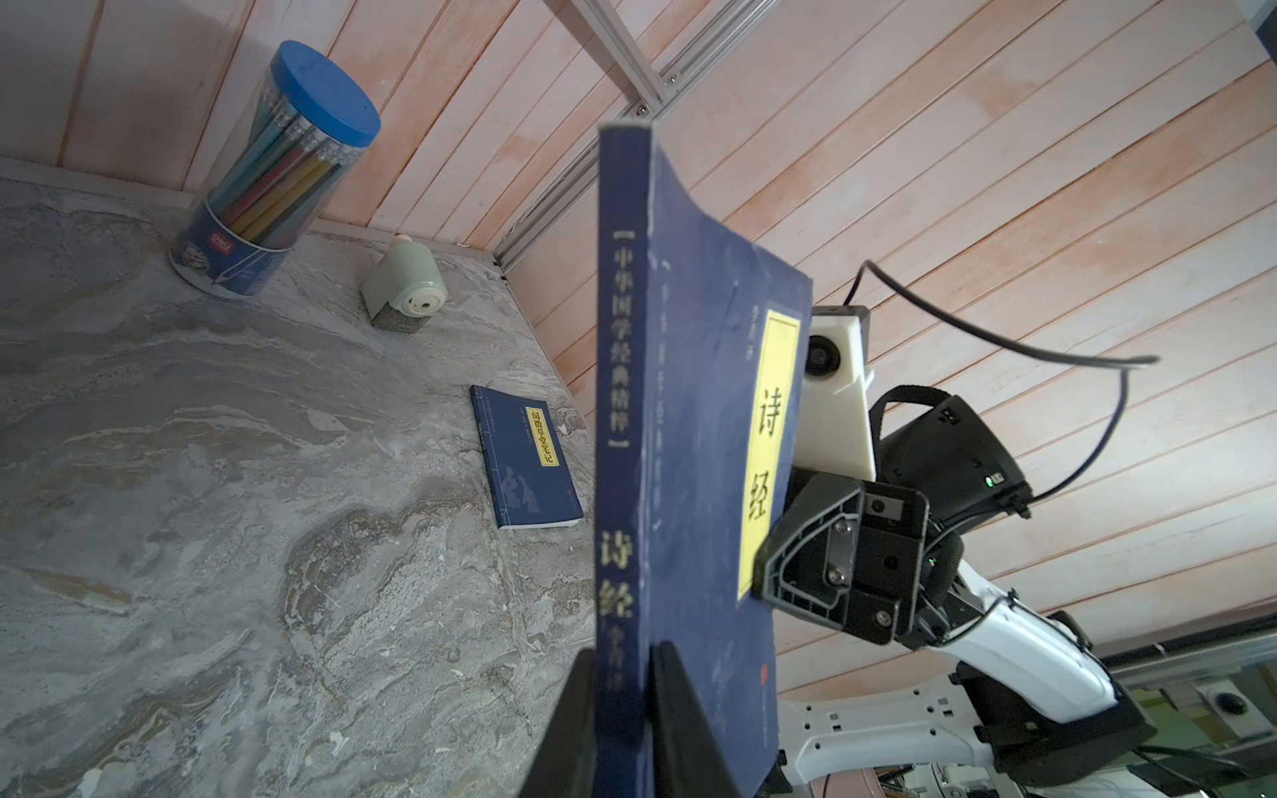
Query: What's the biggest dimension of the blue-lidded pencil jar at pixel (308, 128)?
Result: My estimate is 8.1 inches.
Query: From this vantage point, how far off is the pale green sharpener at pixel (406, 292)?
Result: That's 18.8 inches.
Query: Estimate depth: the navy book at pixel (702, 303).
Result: Close to 4.0 inches.
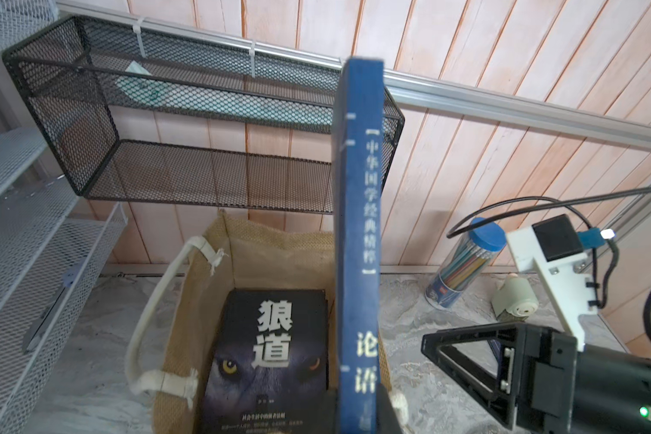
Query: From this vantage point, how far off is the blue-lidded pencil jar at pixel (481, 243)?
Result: That's 19.2 inches.
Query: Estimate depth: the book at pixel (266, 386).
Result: Close to 14.1 inches.
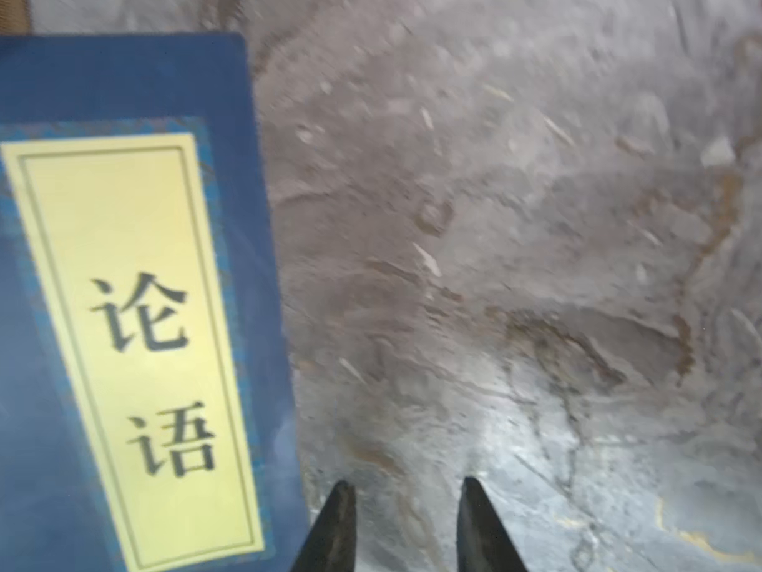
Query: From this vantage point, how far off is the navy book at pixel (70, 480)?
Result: That's 3.6 inches.
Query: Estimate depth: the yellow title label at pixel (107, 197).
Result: Close to 3.1 inches.
